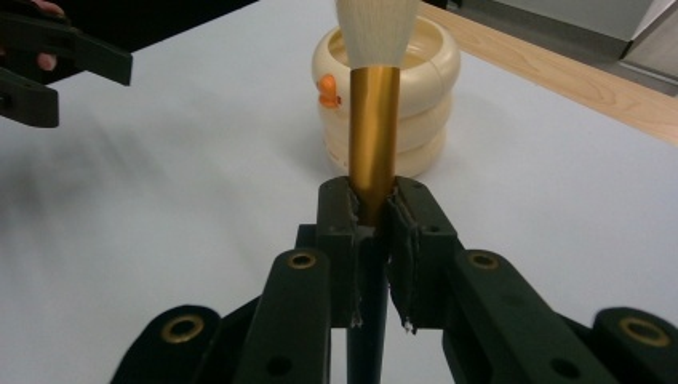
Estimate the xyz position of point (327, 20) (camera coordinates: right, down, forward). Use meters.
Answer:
(-0.014, -0.232, 0.464)

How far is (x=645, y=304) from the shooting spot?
20.7 centimetres

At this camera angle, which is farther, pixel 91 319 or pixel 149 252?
pixel 149 252

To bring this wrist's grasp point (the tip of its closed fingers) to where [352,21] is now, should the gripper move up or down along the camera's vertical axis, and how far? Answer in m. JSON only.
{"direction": "up", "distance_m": 0.048}

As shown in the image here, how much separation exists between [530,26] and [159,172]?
1.876 m

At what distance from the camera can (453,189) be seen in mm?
273

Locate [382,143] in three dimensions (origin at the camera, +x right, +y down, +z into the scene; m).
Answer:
(0.011, -0.012, 0.085)

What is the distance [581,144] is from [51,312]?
1.400 feet

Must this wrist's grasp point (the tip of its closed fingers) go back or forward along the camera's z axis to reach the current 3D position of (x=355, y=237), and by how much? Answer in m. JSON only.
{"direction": "back", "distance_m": 0.036}

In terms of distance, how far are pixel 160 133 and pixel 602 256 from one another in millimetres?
386

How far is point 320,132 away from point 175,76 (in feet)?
0.688

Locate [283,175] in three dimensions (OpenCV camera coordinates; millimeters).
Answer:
(-46, -15, 300)

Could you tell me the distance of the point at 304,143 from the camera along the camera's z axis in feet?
1.055

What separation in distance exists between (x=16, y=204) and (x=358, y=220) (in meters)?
0.357

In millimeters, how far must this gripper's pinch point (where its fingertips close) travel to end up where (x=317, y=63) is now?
155

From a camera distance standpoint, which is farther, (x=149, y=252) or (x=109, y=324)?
(x=149, y=252)

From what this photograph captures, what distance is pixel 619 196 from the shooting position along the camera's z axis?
25.6 centimetres

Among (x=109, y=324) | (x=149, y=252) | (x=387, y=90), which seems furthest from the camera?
(x=149, y=252)

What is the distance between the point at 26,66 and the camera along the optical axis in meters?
0.246

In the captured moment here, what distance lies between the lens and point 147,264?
0.257 meters

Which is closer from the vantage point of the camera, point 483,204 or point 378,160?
point 378,160

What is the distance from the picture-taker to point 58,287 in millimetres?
252

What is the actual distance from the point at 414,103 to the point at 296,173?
12.4 cm

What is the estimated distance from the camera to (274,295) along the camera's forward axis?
0.198ft

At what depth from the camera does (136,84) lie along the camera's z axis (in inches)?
15.90

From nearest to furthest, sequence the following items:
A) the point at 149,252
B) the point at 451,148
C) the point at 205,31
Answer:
the point at 149,252, the point at 451,148, the point at 205,31

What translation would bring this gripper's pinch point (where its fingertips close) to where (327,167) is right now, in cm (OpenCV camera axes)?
(-1.8, -3.1, 18.9)
